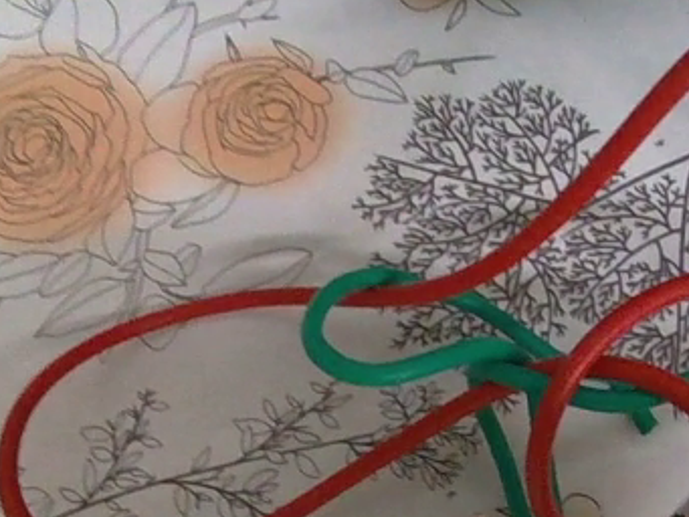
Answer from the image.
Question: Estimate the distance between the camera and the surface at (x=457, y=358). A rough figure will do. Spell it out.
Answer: One hundred twenty-two millimetres.

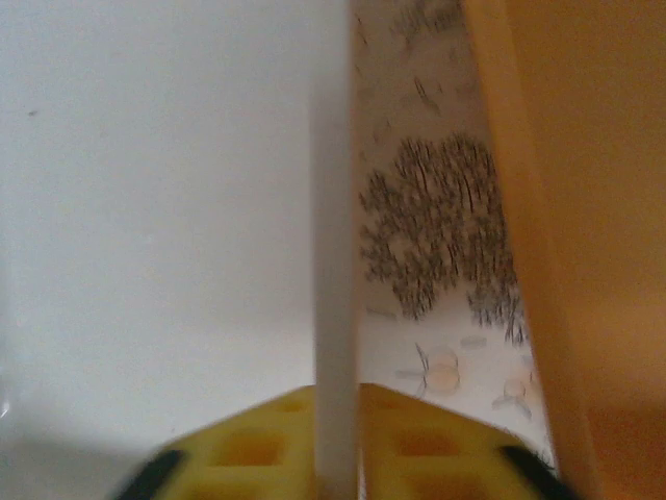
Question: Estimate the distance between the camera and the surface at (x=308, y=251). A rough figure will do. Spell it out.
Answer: One hundred thirty-eight millimetres.

